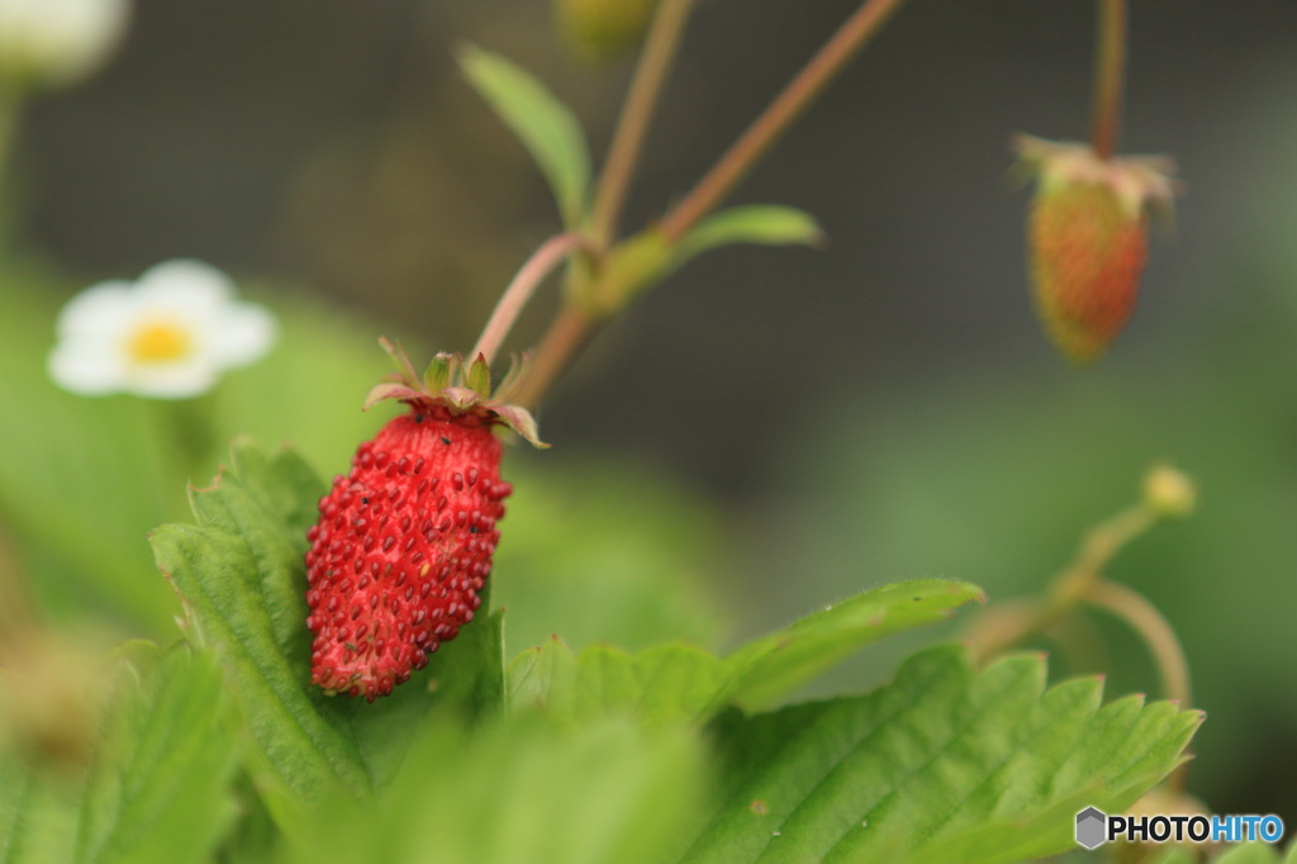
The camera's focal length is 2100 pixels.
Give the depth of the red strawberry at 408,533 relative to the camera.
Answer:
4.5 inches
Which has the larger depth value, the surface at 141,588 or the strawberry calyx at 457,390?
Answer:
The surface at 141,588
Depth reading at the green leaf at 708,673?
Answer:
4.3 inches
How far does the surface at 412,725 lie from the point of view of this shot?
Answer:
4.4 inches
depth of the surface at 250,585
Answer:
4.4 inches
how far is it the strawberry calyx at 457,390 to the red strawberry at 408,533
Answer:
0.4 inches
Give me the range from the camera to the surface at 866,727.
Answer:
4.6 inches
